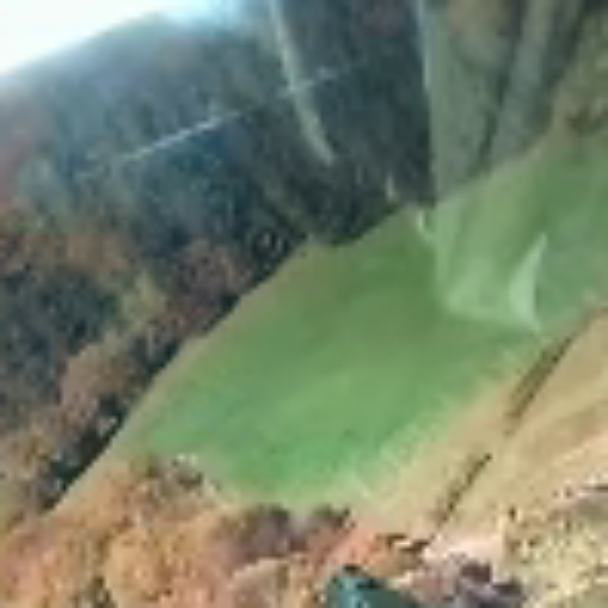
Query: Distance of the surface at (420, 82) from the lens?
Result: 76.4 centimetres or so.
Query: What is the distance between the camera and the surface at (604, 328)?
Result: Its depth is about 66.5 centimetres.
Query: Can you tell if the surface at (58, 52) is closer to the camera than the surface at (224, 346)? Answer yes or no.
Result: No.
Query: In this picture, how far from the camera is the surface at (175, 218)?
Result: It's 66.9 centimetres away.
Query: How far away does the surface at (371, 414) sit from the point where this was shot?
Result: Maybe 60.9 centimetres.
